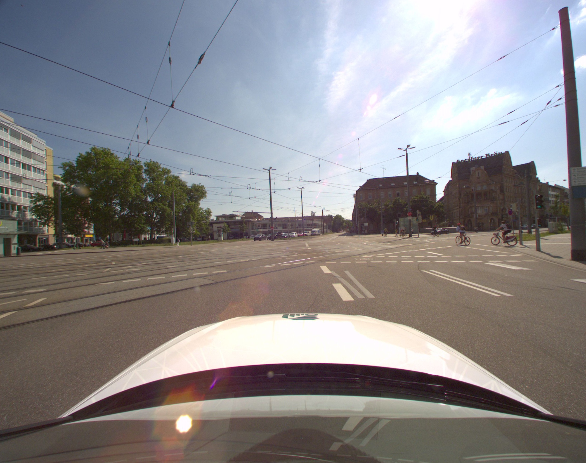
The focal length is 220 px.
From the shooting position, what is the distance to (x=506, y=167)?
74.2 m

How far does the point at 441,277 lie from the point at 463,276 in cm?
81

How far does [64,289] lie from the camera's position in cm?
647

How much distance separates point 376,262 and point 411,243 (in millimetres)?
12117

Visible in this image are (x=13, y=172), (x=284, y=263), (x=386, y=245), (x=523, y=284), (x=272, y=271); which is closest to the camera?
(x=523, y=284)

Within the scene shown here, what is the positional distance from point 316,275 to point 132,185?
51.3 meters

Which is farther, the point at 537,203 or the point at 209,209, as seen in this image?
the point at 209,209

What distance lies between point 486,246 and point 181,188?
67430mm

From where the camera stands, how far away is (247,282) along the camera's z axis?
21.5 feet

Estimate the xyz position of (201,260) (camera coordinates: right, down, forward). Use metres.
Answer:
(-5.89, 1.81, 13.45)

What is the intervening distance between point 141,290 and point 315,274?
506 centimetres

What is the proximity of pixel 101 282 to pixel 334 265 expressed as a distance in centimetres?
837

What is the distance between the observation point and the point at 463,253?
1215cm

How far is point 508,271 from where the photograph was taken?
24.4ft

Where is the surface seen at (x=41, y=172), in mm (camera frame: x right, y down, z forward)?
(-53274, -11797, 45616)

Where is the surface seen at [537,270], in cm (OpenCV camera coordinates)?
(814, 134, 742)

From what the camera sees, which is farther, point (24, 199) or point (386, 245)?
point (24, 199)

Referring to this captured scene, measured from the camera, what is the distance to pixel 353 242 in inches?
1011

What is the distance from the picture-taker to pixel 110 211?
140 feet

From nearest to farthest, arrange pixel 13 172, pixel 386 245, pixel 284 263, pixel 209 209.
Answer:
pixel 284 263
pixel 386 245
pixel 13 172
pixel 209 209

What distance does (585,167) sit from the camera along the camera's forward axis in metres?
8.88

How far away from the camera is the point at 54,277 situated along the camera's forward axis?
9051 mm

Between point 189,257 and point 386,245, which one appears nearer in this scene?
point 189,257
